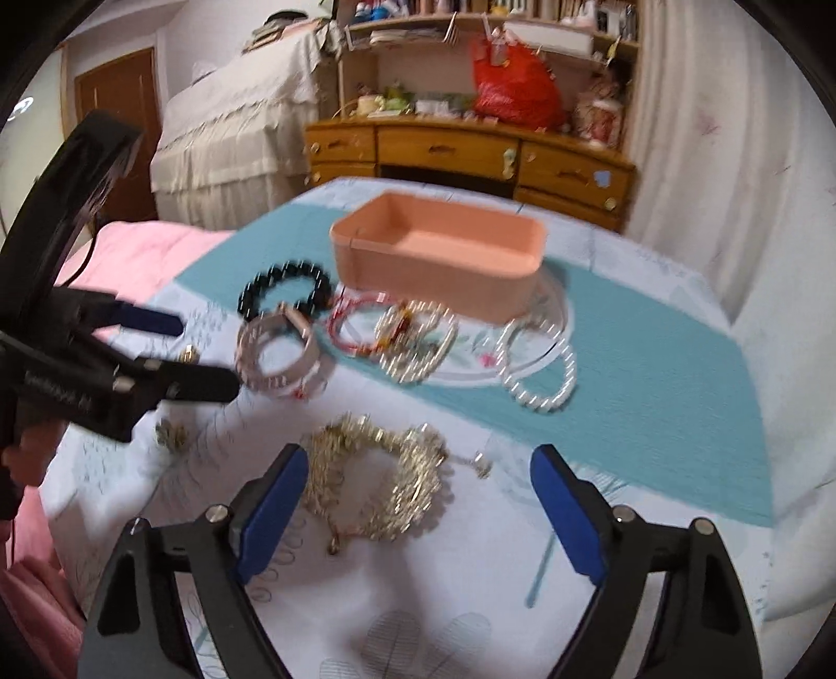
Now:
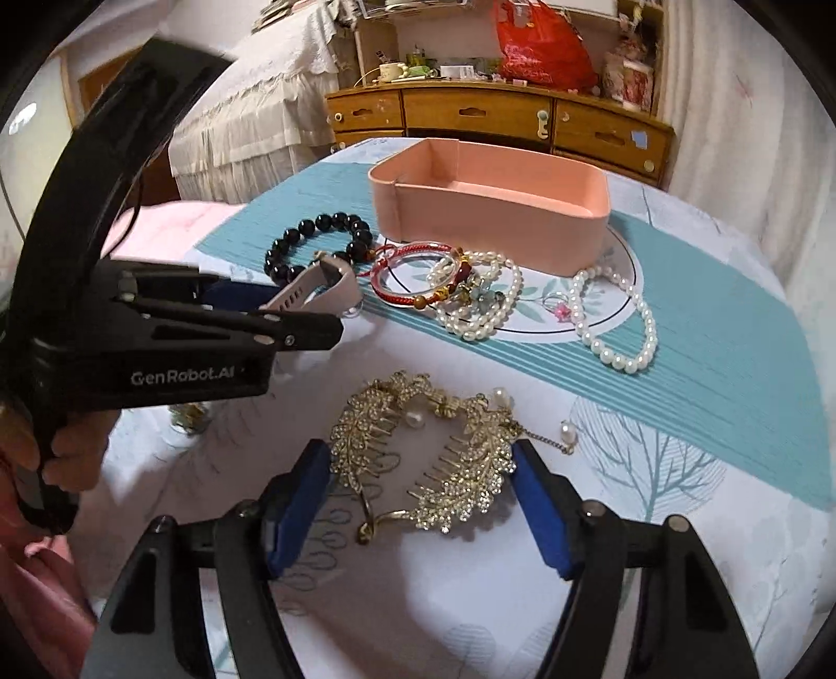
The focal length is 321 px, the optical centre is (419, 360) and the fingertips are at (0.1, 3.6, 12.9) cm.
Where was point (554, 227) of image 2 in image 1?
[485, 285]
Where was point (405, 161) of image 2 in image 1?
[364, 216]
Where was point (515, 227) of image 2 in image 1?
[453, 284]
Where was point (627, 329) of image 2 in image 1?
[549, 372]
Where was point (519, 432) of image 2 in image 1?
[443, 460]
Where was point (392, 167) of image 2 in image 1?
[351, 223]
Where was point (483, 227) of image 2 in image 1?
[426, 282]
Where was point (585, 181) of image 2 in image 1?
[529, 233]
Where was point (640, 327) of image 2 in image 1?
[561, 370]
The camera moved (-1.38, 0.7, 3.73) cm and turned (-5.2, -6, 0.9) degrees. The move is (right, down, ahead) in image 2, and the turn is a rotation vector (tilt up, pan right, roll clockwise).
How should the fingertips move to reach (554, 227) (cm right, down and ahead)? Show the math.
Same point in image 1: (485, 285)
Lens distortion: too large to triangulate
Depth by eye ≈ 16.6 cm
Right of the camera ≈ 8.0 cm
Down from the camera ≈ -7.8 cm
From the fingertips = (right, down, depth) - fingertips = (8.0, -7.8, 16.6) - (0.1, 3.6, 12.9) = (7.9, -11.4, 3.7) cm
Between the fingers? no
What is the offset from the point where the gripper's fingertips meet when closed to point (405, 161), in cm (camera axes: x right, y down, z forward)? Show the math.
Same point in image 1: (364, 216)
Lens distortion: too large to triangulate
Depth by eye ≈ 25.0 cm
Right of the camera ≈ -1.3 cm
Down from the camera ≈ -18.0 cm
From the fingertips = (right, down, depth) - fingertips = (-1.3, -18.0, 25.0) - (0.1, 3.6, 12.9) = (-1.4, -21.6, 12.1) cm
Between the fingers? no
